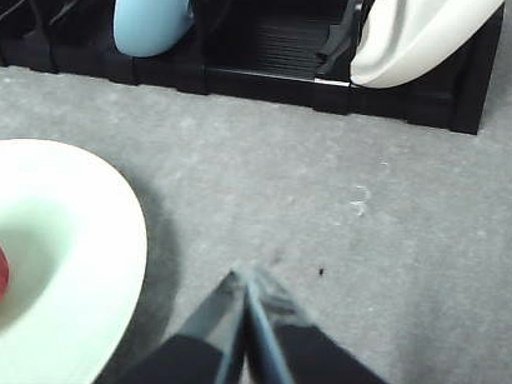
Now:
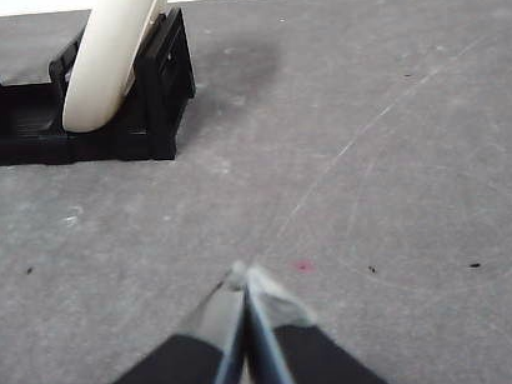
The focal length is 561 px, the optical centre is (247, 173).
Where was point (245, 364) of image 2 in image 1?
on the gripper
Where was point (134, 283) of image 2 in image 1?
[452, 328]
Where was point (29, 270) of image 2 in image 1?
[321, 272]
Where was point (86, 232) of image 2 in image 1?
[380, 229]
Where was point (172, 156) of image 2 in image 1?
[475, 130]
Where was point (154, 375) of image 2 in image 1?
on the gripper
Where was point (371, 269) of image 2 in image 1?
out of view
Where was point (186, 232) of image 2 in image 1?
[511, 263]
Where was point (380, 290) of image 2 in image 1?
out of view
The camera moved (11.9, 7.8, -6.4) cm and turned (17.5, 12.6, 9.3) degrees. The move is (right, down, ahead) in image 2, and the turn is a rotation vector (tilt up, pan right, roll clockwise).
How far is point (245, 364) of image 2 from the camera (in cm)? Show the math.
Same point in image 1: it moves with the camera, so can't triangulate
Depth by eye ≈ 12.5 cm
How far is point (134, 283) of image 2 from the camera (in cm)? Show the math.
Same point in image 1: (452, 328)
Lens distortion: small
Without the rotation = (452, 328) rotated by (-17.5, -12.6, -9.3) degrees = (376, 489)
Disparity in x = 376 − 134 = 242 px
Pixels from centre = 376 − 247 = 129 px
Depth = (focal length × move right − pixels from centre × move ahead) / disparity = (561 × 11.9 − 129 × (-6.4)) / 242 = (6675.9 − (-825.6)) / 242 = 7501.5 / 242 = 31.0 cm
